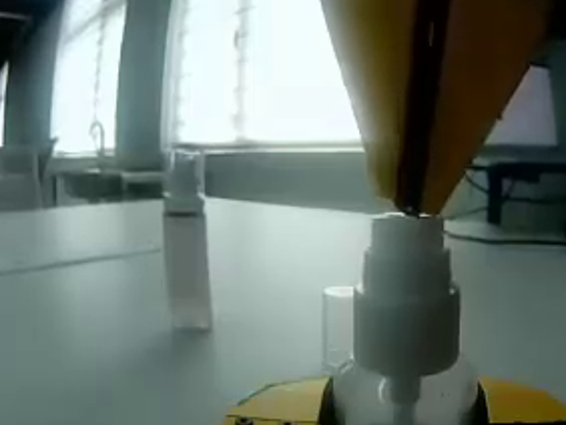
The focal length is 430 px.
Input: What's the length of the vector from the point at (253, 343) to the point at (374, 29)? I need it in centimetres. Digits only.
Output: 23.1
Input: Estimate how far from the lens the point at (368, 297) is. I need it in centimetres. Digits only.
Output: 8.4
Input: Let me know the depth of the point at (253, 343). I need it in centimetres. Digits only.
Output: 26.9
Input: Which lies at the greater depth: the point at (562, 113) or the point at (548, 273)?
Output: point at (562, 113)
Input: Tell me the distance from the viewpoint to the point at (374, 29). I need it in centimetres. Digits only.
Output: 7.5
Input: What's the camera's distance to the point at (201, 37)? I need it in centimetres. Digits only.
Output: 214.0
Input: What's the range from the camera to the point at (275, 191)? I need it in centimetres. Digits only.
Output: 181.4
